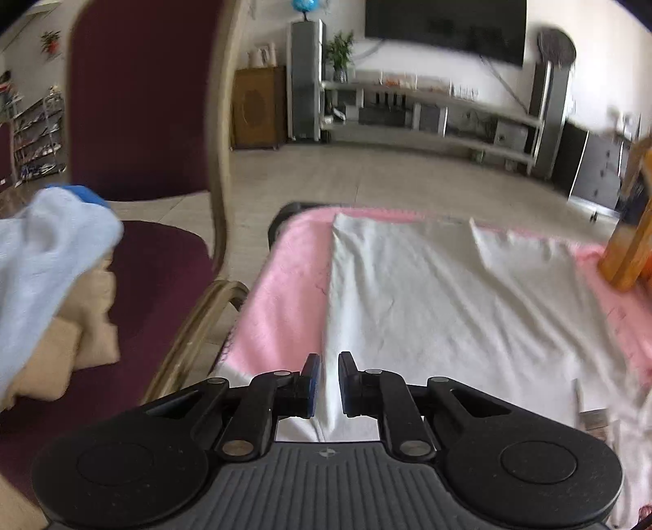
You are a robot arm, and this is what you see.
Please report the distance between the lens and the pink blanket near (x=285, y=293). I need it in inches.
13.5 in

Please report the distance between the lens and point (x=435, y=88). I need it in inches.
65.3 in

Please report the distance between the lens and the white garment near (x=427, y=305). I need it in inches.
13.0 in

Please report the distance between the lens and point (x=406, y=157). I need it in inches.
74.9 in

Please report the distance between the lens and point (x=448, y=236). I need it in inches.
17.1 in

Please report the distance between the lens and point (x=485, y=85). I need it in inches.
63.7 in

